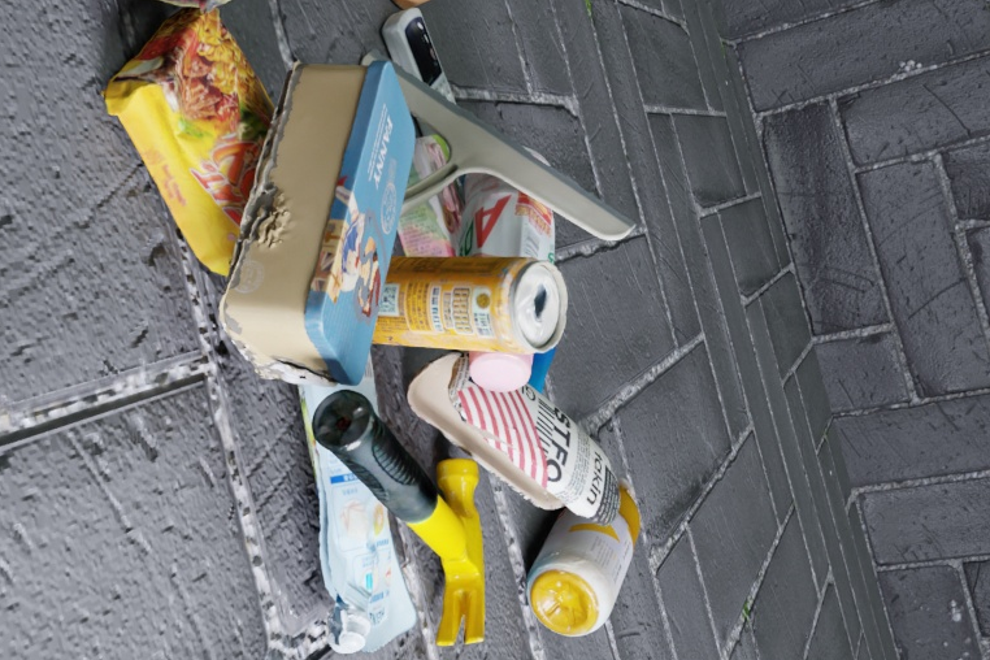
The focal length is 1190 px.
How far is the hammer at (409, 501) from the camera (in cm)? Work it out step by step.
Edge pixels: (334, 391), (483, 640)
Actual size across the view ≈ 17.1 cm
Apparent size = √((483 − 334)² + (640 − 391)²) = 290 px
Depth = focal length × actual size ÷ apparent size = 1190 × 17.1 ÷ 290 = 70.2 cm
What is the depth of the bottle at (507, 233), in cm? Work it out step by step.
Edge pixels: (508, 185), (501, 391)
Actual size across the view ≈ 16.7 cm
Apparent size = √((508 − 501)² + (391 − 185)²) = 206 px
Depth = focal length × actual size ÷ apparent size = 1190 × 16.7 ÷ 206 = 96.5 cm
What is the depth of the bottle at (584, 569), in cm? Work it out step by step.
Edge pixels: (621, 483), (563, 636)
Actual size across the view ≈ 13.5 cm
Apparent size = √((621 − 563)² + (636 − 483)²) = 164 px
Depth = focal length × actual size ÷ apparent size = 1190 × 13.5 ÷ 164 = 98.0 cm
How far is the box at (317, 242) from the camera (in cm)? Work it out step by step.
Edge pixels: (354, 65), (284, 380)
Actual size across the view ≈ 17.7 cm
Apparent size = √((354 − 284)² + (380 − 65)²) = 323 px
Depth = focal length × actual size ÷ apparent size = 1190 × 17.7 ÷ 323 = 65.2 cm
